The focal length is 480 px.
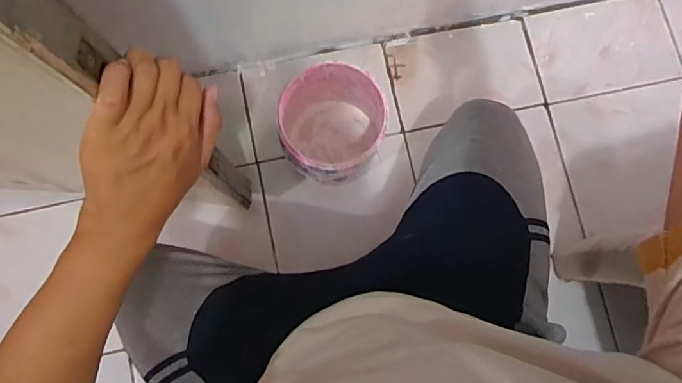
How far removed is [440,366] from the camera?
1.143ft

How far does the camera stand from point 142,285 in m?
0.69

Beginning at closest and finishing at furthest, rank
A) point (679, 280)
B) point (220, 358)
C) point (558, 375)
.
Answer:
point (679, 280)
point (558, 375)
point (220, 358)

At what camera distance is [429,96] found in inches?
38.84

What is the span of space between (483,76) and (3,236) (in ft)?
3.32

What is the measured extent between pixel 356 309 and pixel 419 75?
24.34 inches

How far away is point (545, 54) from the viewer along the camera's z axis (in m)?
1.01

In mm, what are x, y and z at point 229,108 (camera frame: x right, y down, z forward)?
(-233, -173, 1004)

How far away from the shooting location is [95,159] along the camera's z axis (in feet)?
1.17

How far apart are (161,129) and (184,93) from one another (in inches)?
1.43

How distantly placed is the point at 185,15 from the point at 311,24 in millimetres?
225

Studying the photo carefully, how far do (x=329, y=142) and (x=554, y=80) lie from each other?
490 millimetres

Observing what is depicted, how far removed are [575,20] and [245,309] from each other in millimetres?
898

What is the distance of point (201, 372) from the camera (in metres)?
0.62

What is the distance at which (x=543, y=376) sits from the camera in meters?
0.29

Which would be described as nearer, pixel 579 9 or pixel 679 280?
pixel 679 280

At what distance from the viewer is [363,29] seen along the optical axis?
97.3 cm

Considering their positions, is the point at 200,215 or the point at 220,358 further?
the point at 200,215

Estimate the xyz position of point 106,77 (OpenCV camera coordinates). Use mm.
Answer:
(-159, -77, 328)

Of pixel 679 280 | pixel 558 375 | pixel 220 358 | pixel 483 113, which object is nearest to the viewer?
pixel 679 280

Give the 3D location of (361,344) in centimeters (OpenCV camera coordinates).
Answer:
(1.9, 14.1, 44.1)

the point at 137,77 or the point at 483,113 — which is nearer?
the point at 137,77

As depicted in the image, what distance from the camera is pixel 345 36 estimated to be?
0.97 m
